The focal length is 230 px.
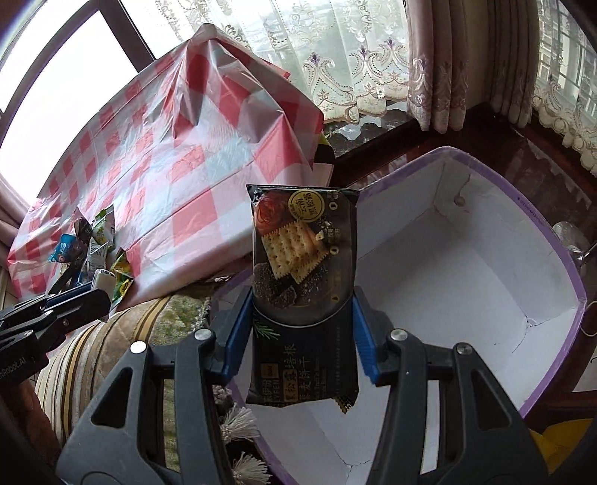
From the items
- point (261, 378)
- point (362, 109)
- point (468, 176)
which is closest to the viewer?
point (261, 378)

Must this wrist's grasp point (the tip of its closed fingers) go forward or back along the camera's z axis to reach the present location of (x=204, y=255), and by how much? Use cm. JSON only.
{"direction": "forward", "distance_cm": 5.3}

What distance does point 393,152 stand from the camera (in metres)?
1.033

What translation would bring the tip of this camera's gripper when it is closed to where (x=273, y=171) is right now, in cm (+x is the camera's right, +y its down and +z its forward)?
(-2.7, -9.1, 7.0)

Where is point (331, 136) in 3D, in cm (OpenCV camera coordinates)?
(13.7, -45.8, 103.5)

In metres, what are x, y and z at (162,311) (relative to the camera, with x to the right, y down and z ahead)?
(-0.118, 0.067, 0.160)

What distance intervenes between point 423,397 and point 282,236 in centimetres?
9.3

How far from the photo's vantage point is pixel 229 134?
0.259m

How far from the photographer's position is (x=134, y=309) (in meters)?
0.159

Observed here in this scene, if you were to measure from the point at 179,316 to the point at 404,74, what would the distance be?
1221mm

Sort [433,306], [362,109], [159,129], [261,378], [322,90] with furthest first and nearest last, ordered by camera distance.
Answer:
[362,109], [322,90], [159,129], [433,306], [261,378]

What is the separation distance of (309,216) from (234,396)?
150 millimetres

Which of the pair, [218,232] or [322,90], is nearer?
[218,232]

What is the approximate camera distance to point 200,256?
18.2 centimetres

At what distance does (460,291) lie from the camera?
0.228m

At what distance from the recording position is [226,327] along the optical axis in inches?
3.27

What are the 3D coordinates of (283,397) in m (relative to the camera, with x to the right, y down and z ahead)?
(-0.010, 0.085, 0.095)

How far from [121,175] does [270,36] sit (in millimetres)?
585

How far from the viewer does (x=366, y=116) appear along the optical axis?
0.993 metres

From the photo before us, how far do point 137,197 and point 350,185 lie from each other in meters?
0.874

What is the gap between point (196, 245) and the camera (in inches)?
7.51

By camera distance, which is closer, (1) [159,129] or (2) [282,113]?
(2) [282,113]

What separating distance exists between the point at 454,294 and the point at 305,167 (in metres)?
0.229

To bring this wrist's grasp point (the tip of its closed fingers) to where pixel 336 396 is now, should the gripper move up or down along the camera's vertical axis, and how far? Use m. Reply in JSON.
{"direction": "down", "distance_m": 0.051}

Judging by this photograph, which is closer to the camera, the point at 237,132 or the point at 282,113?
the point at 282,113

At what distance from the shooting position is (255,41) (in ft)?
1.740

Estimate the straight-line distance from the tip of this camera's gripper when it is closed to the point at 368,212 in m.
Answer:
0.130
